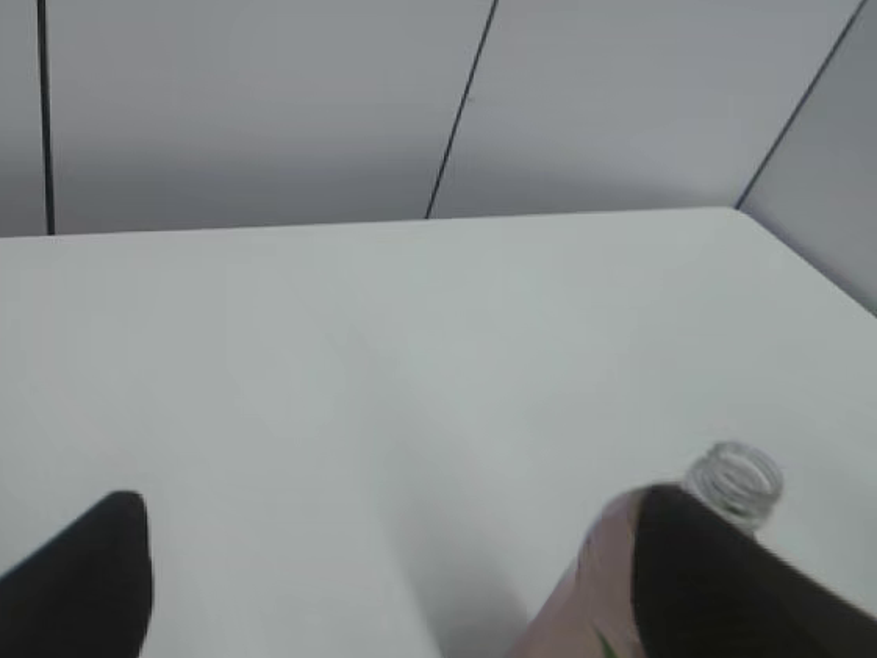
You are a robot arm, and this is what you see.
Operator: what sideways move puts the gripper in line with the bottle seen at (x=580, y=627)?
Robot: right: 0.075 metres
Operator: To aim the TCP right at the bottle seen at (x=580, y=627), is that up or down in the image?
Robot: down
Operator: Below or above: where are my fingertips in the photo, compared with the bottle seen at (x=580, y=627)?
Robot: above
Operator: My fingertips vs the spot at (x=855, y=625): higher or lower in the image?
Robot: higher
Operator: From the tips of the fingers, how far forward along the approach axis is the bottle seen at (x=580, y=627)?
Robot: about 0.138 metres
